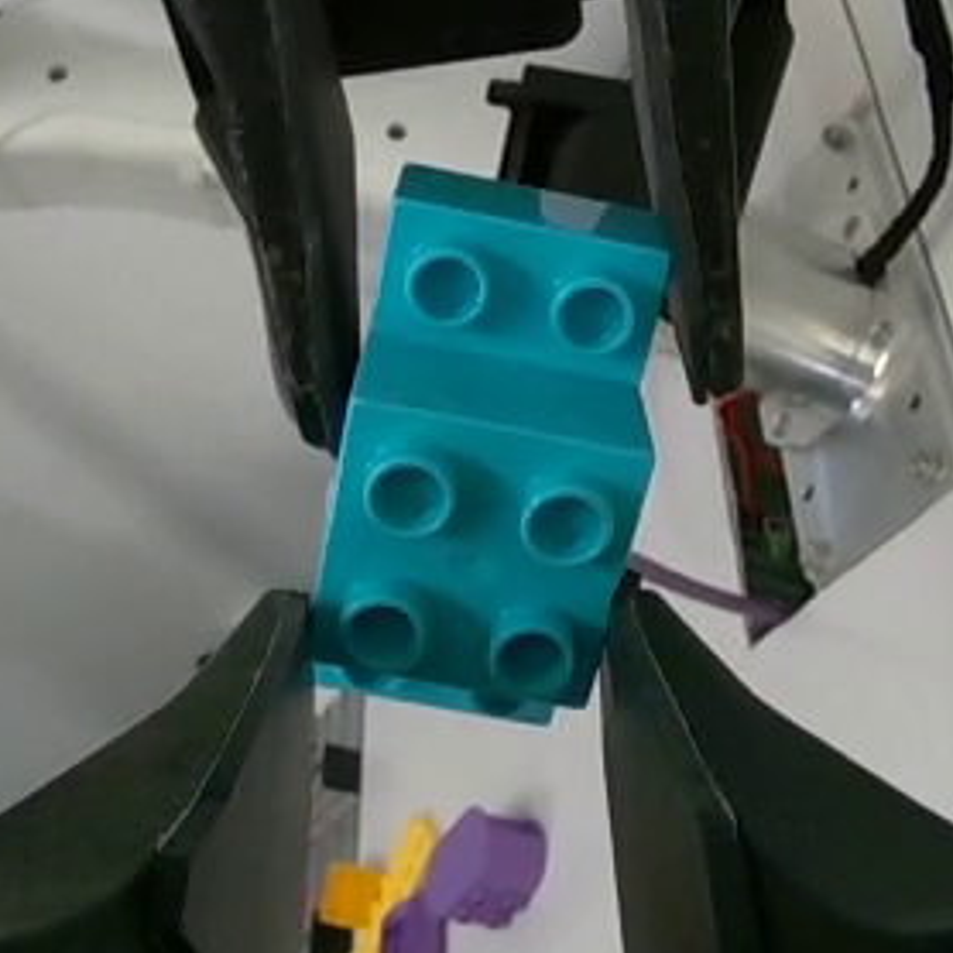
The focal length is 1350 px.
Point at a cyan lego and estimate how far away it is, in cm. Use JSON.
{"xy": [498, 450], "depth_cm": 13.6}
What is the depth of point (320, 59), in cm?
17.7
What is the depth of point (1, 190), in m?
0.47
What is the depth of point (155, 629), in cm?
132.3
